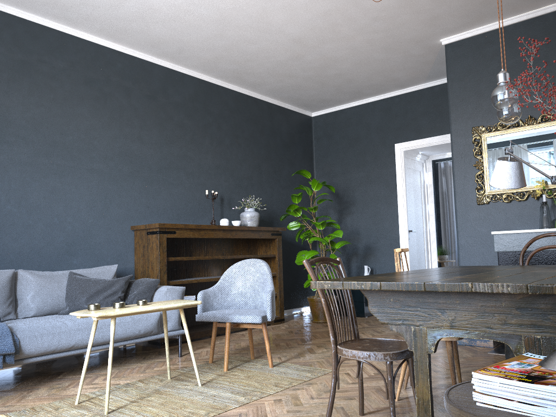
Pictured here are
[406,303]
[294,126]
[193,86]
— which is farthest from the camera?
[294,126]

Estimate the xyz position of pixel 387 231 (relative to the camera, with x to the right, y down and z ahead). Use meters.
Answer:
(1.49, 0.20, 6.56)

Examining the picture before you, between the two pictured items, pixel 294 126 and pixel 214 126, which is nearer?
pixel 214 126

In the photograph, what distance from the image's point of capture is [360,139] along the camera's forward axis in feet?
22.6

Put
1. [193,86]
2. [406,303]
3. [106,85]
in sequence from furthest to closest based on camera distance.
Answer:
[193,86]
[106,85]
[406,303]

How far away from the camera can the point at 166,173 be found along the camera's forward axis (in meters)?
5.22

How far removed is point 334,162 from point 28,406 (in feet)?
17.3

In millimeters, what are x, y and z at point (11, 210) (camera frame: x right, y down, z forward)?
(-2197, -43, 3972)

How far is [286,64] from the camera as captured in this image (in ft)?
18.0

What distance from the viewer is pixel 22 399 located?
2954 mm

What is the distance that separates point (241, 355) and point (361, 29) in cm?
326

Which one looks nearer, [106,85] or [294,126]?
[106,85]

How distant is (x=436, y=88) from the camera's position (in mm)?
6198

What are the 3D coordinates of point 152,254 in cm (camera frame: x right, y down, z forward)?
(-120, 37, 462)

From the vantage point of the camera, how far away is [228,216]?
5887mm

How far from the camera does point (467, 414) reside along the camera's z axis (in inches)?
44.3

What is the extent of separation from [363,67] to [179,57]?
6.97ft

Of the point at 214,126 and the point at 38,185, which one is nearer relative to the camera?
the point at 38,185

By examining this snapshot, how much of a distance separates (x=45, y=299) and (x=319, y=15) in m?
3.36

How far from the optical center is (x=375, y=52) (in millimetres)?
5245

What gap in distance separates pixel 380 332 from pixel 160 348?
7.27 feet

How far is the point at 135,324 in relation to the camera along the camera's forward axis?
370cm

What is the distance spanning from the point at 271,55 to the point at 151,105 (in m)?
1.41
